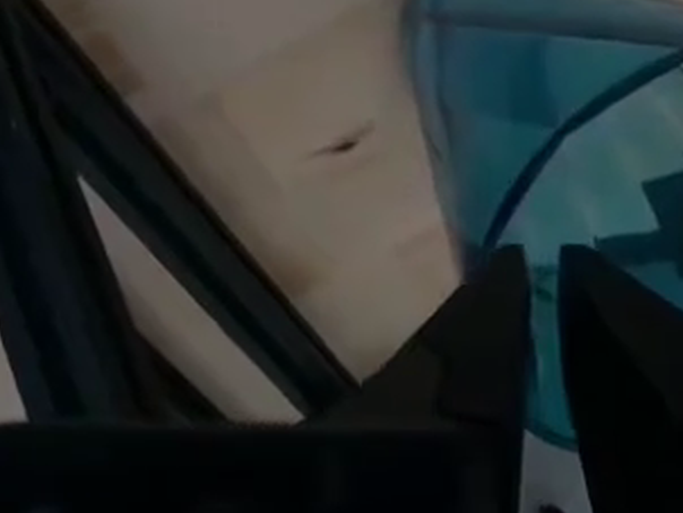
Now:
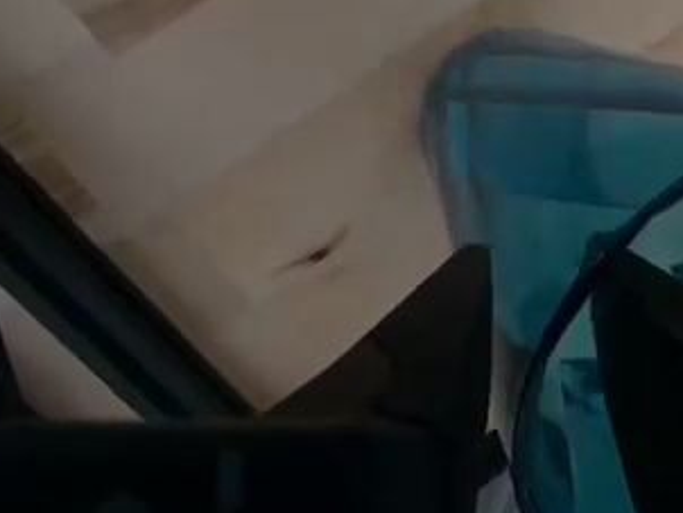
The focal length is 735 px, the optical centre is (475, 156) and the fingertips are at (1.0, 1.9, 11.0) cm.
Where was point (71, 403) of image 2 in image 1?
[134, 283]
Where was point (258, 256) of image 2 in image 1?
[290, 142]
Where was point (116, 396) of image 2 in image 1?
[178, 283]
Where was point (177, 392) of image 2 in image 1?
[233, 286]
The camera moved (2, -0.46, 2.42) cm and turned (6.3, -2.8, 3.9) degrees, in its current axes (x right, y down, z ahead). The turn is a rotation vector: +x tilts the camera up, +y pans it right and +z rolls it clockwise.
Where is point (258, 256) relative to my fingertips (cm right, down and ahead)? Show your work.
Same point in image 1: (290, 142)
Lens distortion: small
Corrected for the turn = (290, 142) rotated by (-6.3, 2.8, -3.9) degrees = (329, 234)
Parallax in x = 329 - 258 = 71 px
Pixels from centre = 329 - 475 = -146 px
Depth = (focal length · move right - pixels from centre · move ahead) / parallax = (735 · 2 - (-146) · 2.42) / 71 = (1470 - (-353.32)) / 71 = 1823.32 / 71 = 25.7 cm
Right of the camera = (x - centre x) · depth / focal length = (258 - 475) · 25.7 / 735 = -7.6 cm
Down from the camera = (y - centre y) · depth / focal length = (256 - 156) · 25.7 / 735 = 3.5 cm
From the fingertips = (right, down, depth) - fingertips = (-7.6, 3.5, 25.7) - (1.0, 1.9, 11.0) = (-8.6, 1.6, 14.7) cm
Between the fingers? no
